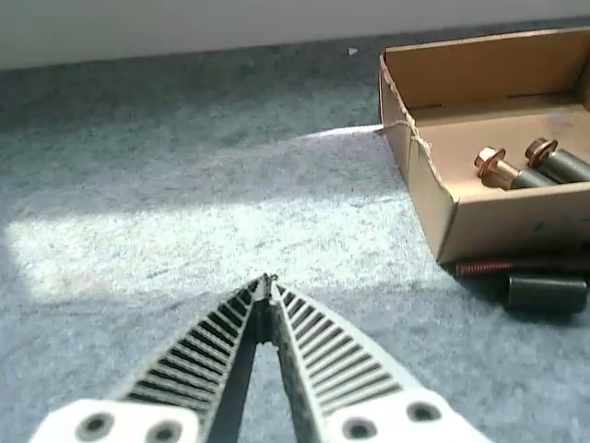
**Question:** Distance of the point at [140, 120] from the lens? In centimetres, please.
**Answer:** 35.1 centimetres

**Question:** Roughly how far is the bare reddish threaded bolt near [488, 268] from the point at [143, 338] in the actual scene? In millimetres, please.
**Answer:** 180 millimetres

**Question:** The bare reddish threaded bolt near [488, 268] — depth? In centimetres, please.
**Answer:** 21.4 centimetres

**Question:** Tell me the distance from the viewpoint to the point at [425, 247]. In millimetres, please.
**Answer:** 235 millimetres

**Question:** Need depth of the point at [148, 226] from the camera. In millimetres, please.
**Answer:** 266 millimetres

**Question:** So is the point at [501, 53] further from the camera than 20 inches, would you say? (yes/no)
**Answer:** no

